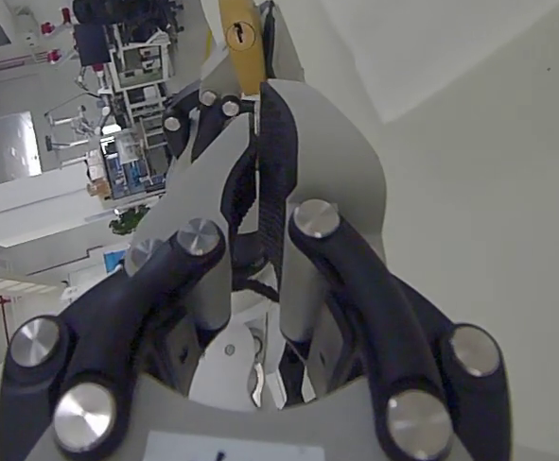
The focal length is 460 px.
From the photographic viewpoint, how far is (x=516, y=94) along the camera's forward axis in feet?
0.693

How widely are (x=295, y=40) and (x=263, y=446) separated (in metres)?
0.381

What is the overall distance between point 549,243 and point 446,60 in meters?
0.103

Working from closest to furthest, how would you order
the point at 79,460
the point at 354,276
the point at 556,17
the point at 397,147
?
the point at 79,460 < the point at 354,276 < the point at 556,17 < the point at 397,147

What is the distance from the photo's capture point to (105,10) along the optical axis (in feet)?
13.271

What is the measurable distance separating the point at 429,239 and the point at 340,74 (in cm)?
13.7

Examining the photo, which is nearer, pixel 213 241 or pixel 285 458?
pixel 285 458

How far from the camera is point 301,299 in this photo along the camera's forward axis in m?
0.097

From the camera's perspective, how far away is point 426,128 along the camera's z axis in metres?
0.280

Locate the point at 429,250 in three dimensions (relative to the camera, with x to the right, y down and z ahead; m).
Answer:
(0.105, 0.011, 0.337)

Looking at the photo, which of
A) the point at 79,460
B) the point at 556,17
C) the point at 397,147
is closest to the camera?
the point at 79,460

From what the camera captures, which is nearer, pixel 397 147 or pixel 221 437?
pixel 221 437

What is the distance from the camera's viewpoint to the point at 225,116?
0.210 meters

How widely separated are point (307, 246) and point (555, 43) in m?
0.164

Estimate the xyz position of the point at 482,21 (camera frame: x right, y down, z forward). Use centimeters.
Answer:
(9.7, -9.7, 20.4)

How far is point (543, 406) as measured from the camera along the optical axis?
0.298 metres

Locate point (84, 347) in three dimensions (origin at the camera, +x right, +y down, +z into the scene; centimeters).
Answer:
(-3.0, 1.8, 7.4)

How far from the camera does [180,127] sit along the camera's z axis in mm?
219

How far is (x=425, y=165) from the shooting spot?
0.982 feet

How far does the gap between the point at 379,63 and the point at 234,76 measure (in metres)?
0.135

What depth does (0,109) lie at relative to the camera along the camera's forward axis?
221.14 inches

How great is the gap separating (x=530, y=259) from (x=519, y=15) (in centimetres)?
12.6

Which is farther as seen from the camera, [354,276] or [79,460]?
[354,276]
